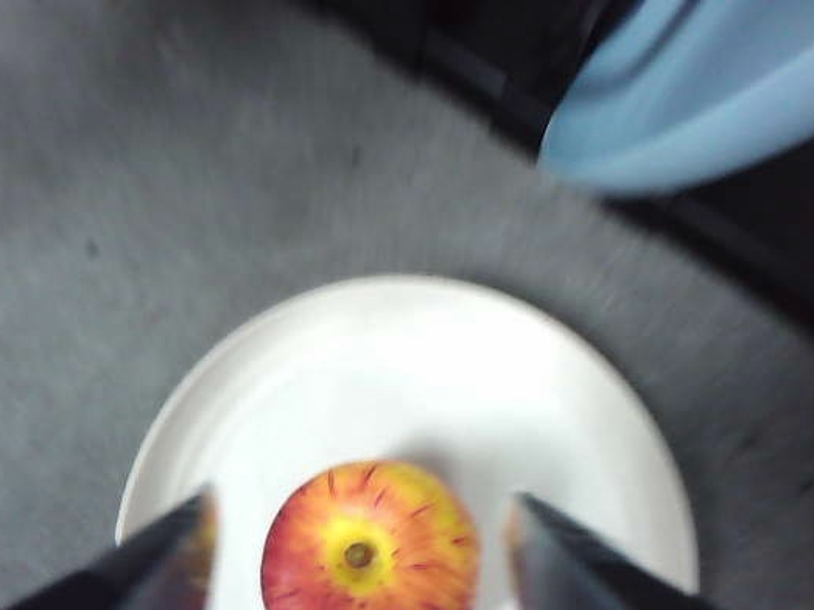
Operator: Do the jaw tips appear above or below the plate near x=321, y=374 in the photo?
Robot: below
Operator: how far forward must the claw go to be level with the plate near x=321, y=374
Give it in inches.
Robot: about 5.7 in
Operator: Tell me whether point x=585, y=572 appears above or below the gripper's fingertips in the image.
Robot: below
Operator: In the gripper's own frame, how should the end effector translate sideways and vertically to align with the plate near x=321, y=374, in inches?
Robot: left by 0.7 in / down by 1.2 in
